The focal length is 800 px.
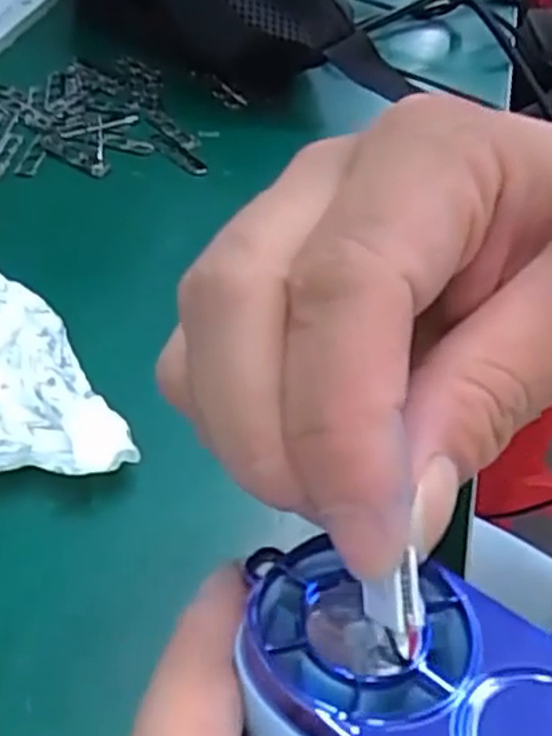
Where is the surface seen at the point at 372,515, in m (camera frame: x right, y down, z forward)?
(0.013, 0.021, 0.114)

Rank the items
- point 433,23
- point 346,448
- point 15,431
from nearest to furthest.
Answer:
point 346,448 → point 15,431 → point 433,23

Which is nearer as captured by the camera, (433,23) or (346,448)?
(346,448)

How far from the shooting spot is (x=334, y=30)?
0.397 meters

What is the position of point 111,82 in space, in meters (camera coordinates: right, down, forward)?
(-0.093, -0.162, 0.441)

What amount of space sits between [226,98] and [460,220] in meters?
0.334

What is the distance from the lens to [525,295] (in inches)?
5.74

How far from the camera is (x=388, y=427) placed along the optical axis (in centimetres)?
11.3

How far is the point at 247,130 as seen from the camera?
0.405m

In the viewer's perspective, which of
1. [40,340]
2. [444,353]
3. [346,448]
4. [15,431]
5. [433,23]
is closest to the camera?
[346,448]

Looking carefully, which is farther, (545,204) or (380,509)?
(545,204)

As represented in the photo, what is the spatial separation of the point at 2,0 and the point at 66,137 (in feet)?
0.596

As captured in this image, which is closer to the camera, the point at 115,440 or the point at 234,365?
the point at 234,365

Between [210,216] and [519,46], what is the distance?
253mm

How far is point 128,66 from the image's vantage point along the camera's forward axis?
0.455m

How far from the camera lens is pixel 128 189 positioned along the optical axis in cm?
37.5

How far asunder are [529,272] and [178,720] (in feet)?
0.316

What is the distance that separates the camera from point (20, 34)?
49.4cm

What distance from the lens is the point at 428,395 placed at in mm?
138

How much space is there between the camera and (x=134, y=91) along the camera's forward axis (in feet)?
1.423

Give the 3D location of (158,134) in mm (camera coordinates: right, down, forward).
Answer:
(-61, -120, 404)
